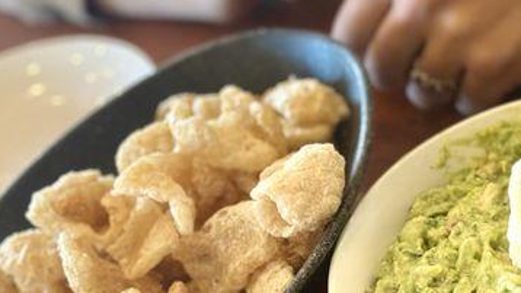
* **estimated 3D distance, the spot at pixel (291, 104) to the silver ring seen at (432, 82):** 66 mm
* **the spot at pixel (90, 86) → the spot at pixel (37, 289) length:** 200 mm
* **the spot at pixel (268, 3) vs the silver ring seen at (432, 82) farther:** The spot at pixel (268, 3)
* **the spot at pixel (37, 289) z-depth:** 464 mm
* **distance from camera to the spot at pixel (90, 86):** 640 mm
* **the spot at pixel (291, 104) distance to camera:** 494 mm
